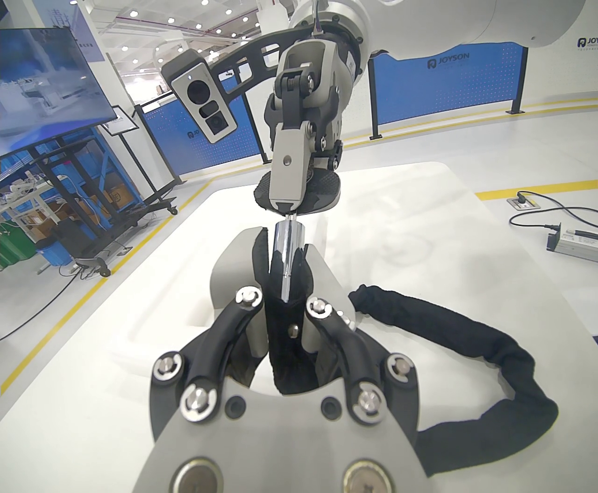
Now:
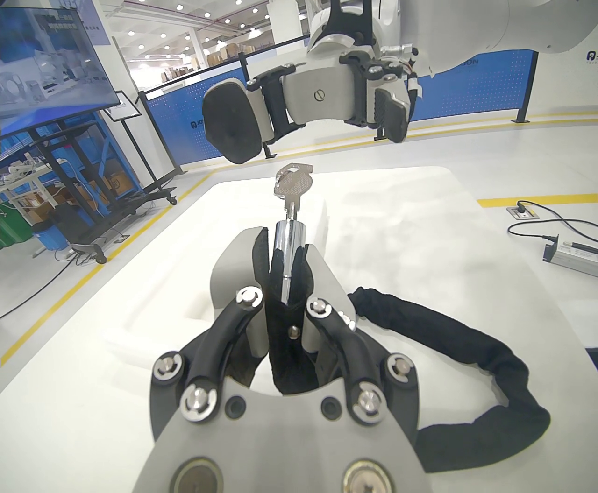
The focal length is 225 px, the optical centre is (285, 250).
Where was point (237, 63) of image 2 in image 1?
[230, 72]
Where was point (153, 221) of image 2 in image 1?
[155, 231]
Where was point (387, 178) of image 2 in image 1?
[384, 176]
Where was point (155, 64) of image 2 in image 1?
[150, 77]
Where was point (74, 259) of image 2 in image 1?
[78, 273]
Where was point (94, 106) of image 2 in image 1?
[91, 121]
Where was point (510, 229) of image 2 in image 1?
[512, 221]
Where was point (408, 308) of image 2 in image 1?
[411, 304]
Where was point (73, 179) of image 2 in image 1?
[74, 195]
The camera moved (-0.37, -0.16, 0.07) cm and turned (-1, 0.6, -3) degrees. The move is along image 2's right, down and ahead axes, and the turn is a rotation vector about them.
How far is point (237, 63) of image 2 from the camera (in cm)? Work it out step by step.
Match in image 1: (230, 72)
Lens distortion: too large to triangulate
Depth by eye ≈ 255.2 cm
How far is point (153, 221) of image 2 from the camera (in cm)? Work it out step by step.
Match in image 1: (155, 231)
Lens distortion: small
With the camera's turn undone = (155, 231) rotated by (1, -0.6, 3) degrees = (153, 220)
Shift in y = 220 − 221 = -1 px, too small to triangulate
Depth by eye ≈ 223.8 cm
